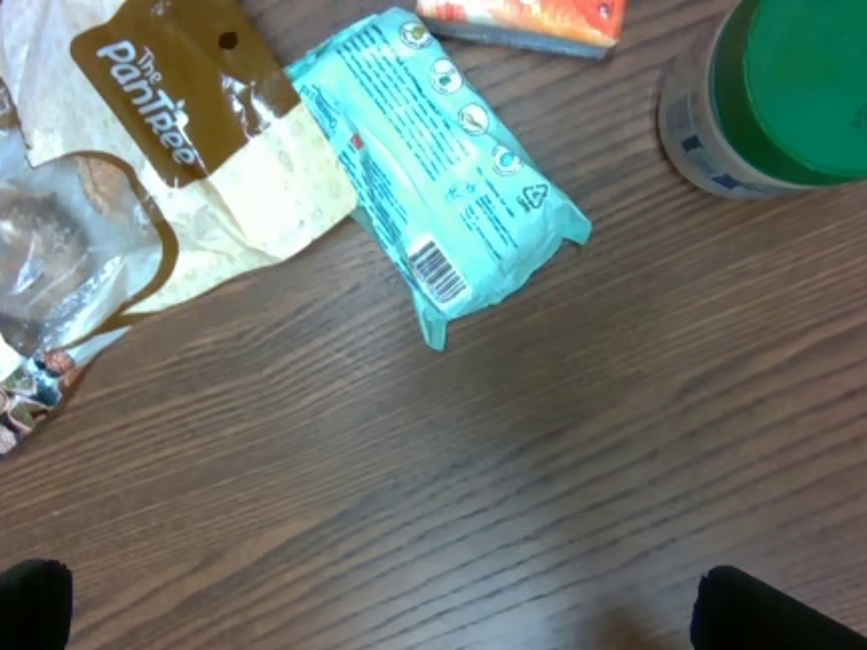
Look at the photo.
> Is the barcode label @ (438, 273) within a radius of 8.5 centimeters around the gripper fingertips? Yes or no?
no
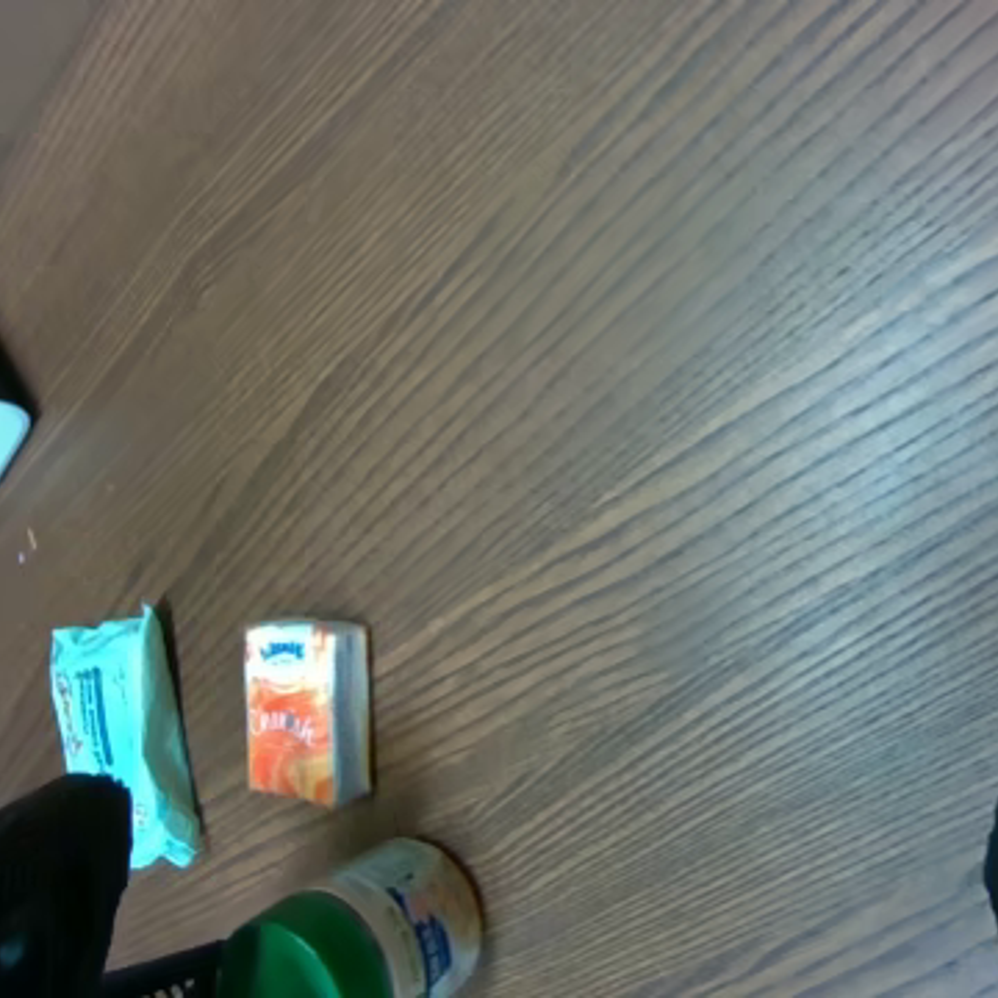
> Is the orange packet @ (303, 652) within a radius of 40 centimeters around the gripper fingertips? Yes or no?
yes
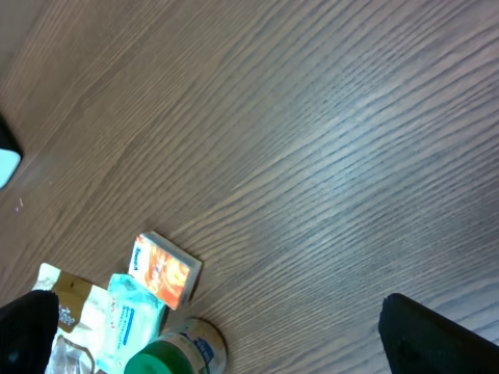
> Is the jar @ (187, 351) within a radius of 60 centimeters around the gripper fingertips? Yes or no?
yes
